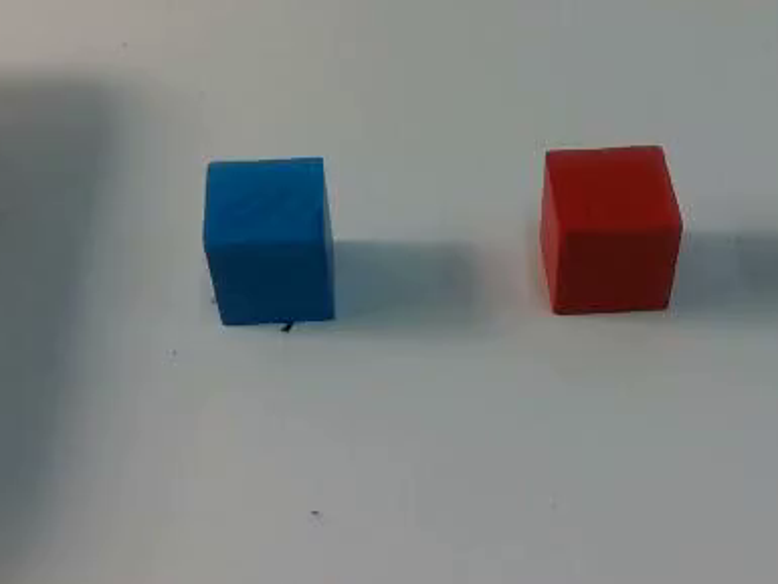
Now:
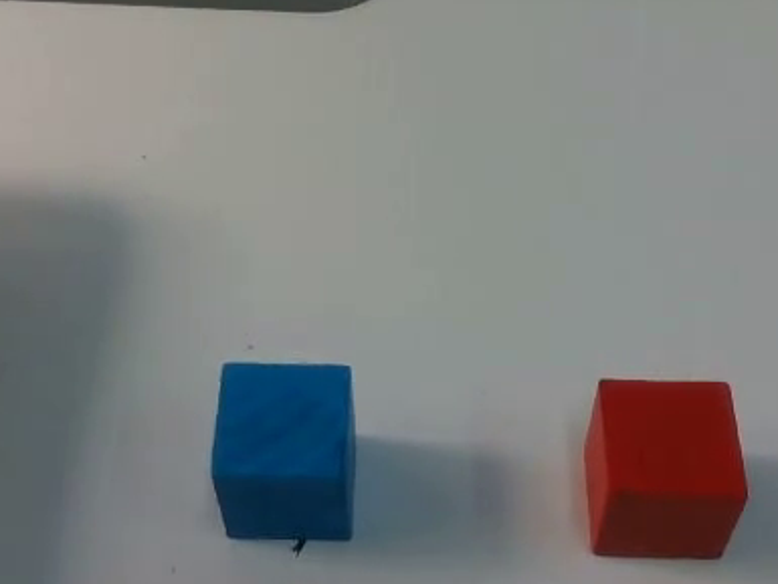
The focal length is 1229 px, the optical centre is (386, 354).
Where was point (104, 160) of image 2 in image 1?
[87, 50]
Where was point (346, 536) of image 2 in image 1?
[330, 316]
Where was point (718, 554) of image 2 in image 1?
[665, 303]
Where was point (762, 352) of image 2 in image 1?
[695, 152]
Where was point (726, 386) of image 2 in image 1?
[660, 149]
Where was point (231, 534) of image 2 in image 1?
[226, 321]
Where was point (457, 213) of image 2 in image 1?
[413, 68]
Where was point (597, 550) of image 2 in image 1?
[557, 309]
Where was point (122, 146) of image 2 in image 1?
[103, 38]
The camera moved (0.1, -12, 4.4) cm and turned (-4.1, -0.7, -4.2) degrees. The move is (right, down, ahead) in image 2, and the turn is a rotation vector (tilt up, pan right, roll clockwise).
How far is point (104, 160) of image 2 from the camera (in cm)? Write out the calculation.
Same point in image 1: (87, 50)
Lens distortion: small
Corrected for the turn = (87, 50) rotated by (4.1, 0.7, 4.2) degrees = (123, -65)
Parallax in y = -65 − 160 = -225 px
Pixels from centre = -65 − 354 = -419 px
Depth = (focal length × move down − pixels from centre × move ahead) ÷ parallax = (1229 × (-12) − (-419) × 4.4) ÷ (-225) = (-14748 − (-1843.6)) ÷ (-225) = -12904.4 ÷ (-225) = 57.4 cm
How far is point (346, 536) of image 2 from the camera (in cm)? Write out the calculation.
Same point in image 1: (330, 316)
Lens distortion: small
Corrected for the turn = (330, 316) rotated by (4.1, 0.7, 4.2) degrees = (351, 224)
Parallax in y = 224 − 536 = -312 px
Pixels from centre = 224 − 354 = -130 px
Depth = (focal length × move down − pixels from centre × move ahead) ÷ parallax = (1229 × (-12) − (-130) × 4.4) ÷ (-312) = (-14748 − (-572)) ÷ (-312) = -14176 ÷ (-312) = 45.4 cm
